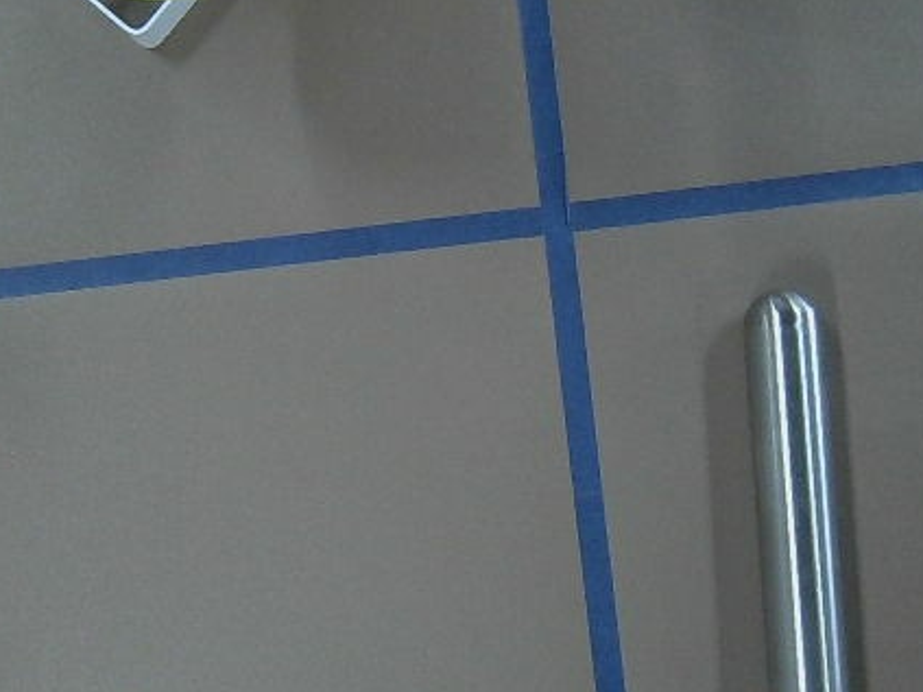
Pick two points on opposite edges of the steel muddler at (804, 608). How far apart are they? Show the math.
Actual size ≈ 2.5 cm
Edge pixels: (767, 610), (845, 606)
Apparent size = sqrt((845 - 767)^2 + (610 - 606)^2) = 78 px
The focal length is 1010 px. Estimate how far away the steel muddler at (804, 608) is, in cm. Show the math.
Distance = focal length * actual size / apparent size = 1010 * 2.5 / 78 = 32.4 cm
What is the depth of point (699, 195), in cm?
34.2
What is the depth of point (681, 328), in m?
0.34
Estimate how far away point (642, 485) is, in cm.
34.4
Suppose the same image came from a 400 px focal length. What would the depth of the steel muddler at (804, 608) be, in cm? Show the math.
Distance = focal length * actual size / apparent size = 400 * 2.5 / 78 = 12.8 cm
